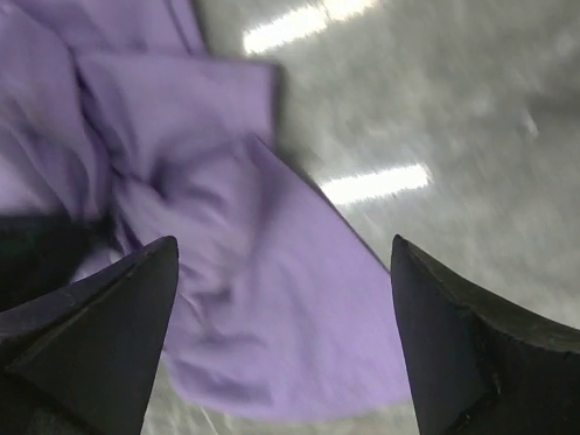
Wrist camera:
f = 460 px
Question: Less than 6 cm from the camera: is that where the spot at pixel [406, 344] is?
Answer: Nope.

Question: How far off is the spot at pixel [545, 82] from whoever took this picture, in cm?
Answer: The depth is 16.7 cm.

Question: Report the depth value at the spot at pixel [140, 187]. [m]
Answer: Somewhere near 0.234 m.

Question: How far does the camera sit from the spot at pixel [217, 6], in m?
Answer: The depth is 0.207 m.

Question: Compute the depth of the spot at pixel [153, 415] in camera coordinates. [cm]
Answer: 39.4 cm from the camera.

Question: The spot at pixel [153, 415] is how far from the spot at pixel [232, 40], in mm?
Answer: Just about 321 mm.

